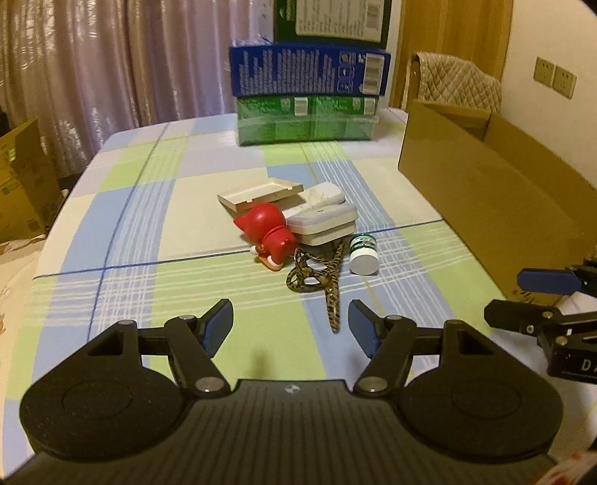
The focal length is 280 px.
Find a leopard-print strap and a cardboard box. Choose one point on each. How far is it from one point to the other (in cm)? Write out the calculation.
Leopard-print strap: at (326, 277), depth ≈ 27.0 cm
Cardboard box: at (517, 204), depth ≈ 21.9 cm
Difference across the image ≈ 21.3 cm
Depth difference = 27.0 - 21.9 = 5.1 cm
Total distance = √(difference across the image² + depth difference²) = √(21.3² + 5.1²) = 21.9 cm
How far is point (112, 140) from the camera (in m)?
0.529
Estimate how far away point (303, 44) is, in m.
0.371
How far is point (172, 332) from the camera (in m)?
0.085
